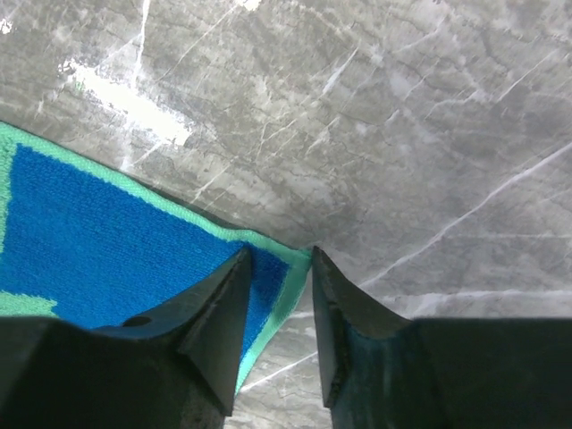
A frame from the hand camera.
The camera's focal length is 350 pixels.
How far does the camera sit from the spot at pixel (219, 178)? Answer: About 13.7 centimetres from the camera.
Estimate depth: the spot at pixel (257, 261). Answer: Around 15.1 centimetres.
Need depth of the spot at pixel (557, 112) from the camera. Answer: The depth is 12.0 centimetres.
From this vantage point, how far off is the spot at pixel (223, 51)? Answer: It's roughly 11.6 centimetres from the lens.
